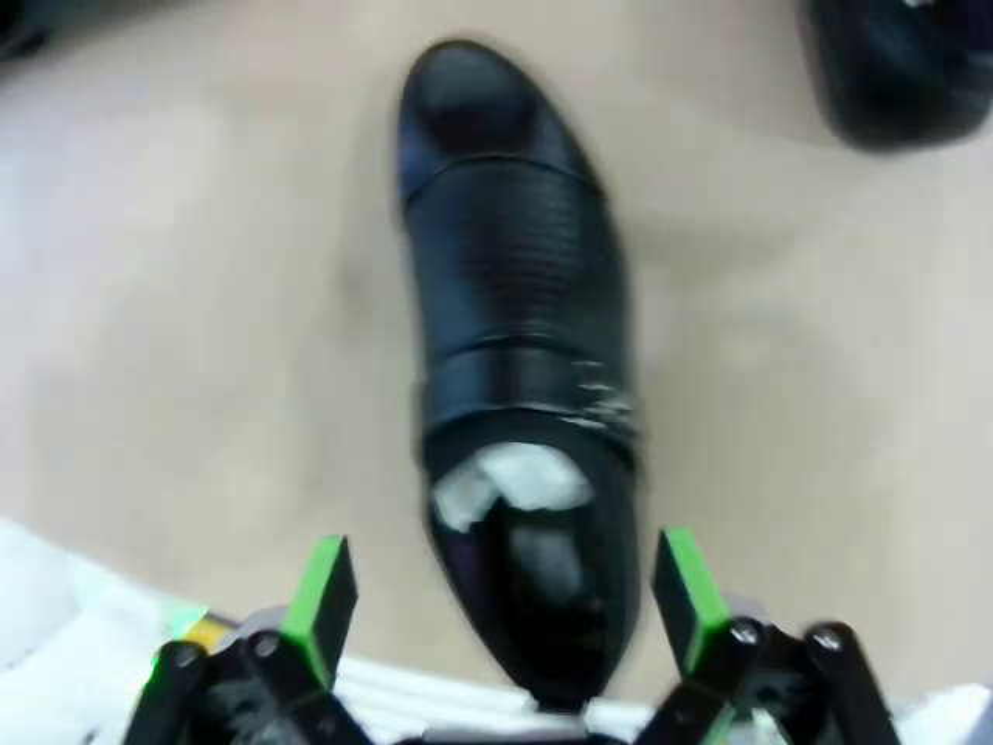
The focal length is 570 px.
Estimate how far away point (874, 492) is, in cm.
23.6
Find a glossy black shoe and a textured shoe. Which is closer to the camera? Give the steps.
Glossy black shoe: at (905, 69), depth ≈ 13.9 cm
Textured shoe: at (529, 438), depth ≈ 16.9 cm
Compare the depths: 13.9 < 16.9
Answer: glossy black shoe
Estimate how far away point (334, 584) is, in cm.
12.3
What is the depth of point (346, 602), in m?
0.13
